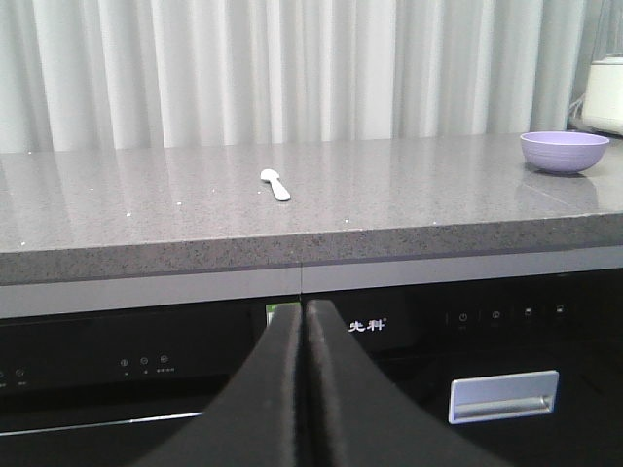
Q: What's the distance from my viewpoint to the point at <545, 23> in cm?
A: 120.8 centimetres
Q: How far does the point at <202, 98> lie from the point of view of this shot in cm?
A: 117.5 centimetres
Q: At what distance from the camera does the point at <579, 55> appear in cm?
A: 121.8 centimetres
